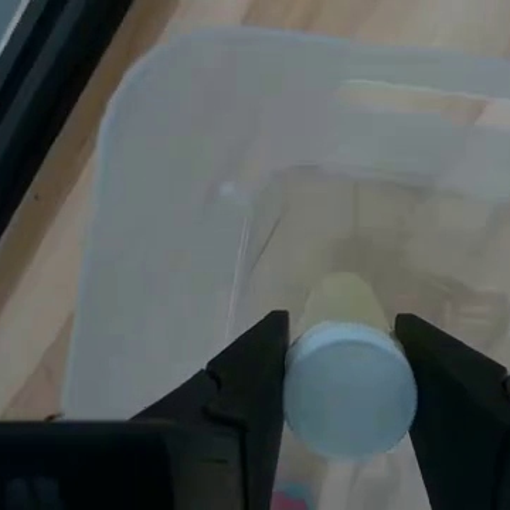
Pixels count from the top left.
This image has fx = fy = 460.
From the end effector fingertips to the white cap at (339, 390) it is 0.025 m.
